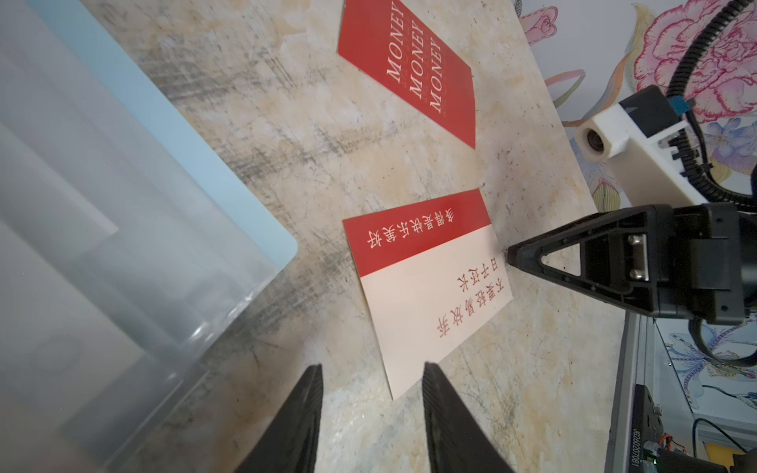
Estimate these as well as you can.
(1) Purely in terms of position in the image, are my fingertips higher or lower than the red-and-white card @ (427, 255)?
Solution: In the image, the fingertips appear lower than the red-and-white card @ (427, 255).
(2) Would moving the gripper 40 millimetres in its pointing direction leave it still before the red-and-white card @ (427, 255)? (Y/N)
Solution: Y.
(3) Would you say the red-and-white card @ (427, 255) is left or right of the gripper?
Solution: I'd say right.
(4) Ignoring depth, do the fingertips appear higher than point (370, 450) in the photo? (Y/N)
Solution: Y.
